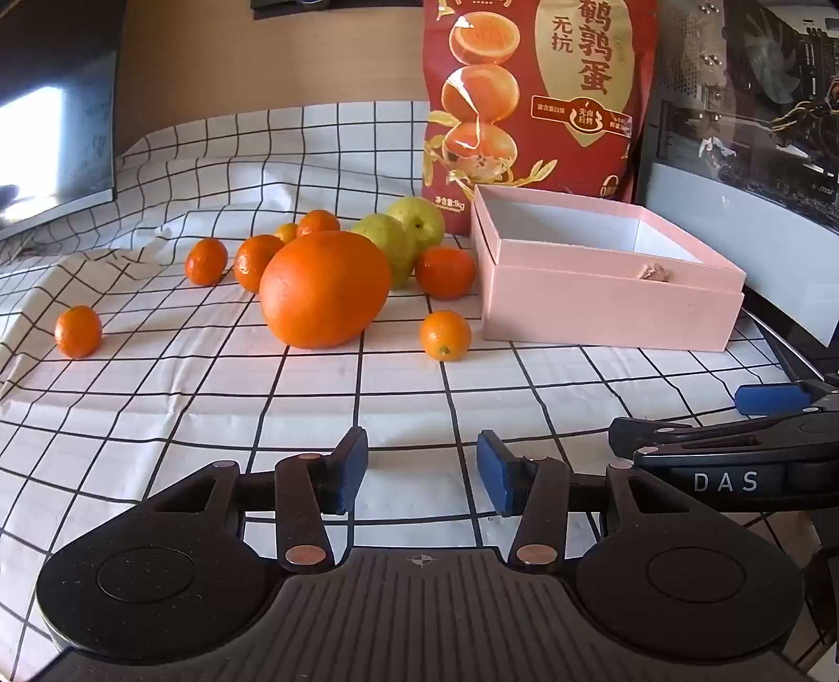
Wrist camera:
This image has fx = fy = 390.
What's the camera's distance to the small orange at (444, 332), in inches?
8.6
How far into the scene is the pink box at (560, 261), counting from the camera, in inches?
8.6
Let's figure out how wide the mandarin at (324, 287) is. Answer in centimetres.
7.8
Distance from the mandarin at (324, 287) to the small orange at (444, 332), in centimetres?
7.0
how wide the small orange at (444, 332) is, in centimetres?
2.9
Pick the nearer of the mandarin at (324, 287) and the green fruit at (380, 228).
mandarin
